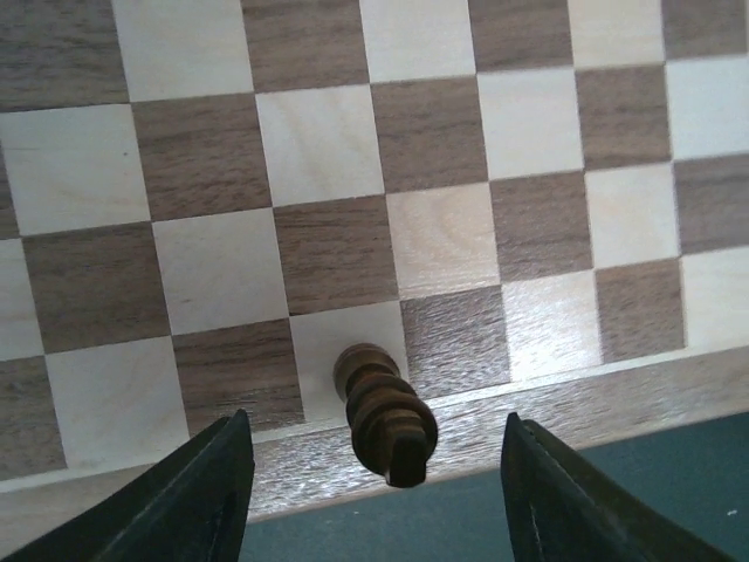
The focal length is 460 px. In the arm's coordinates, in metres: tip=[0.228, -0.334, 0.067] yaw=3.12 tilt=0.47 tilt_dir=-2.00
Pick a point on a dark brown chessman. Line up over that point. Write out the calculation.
Dark brown chessman: at (393, 426)
Going straight down, the gripper lands at: (379, 442)
Gap right in the picture ~ 0.000 m
Gap up in the picture ~ 0.010 m
Picture right, in the arm's axes = (cos(yaw), sin(yaw)) = (cos(3.12), sin(3.12)) = (-1.000, 0.022)
Picture up, in the arm's axes = (-sin(yaw), cos(yaw)) = (-0.022, -1.000)
Move = gap right * picture right + gap up * picture up = 0.000 * (-1.000, 0.022) + 0.010 * (-0.022, -1.000) = (0.000, -0.010) m
Goal = tip + move = (0.228, -0.334) + (0.000, -0.010) = (0.228, -0.344) m
Distance to move = sqrt(0.000**2 + (-0.010)**2) = 0.010 m
Lined up to begin with (within 0.02 m)? 0.010 < 0.02, so yes
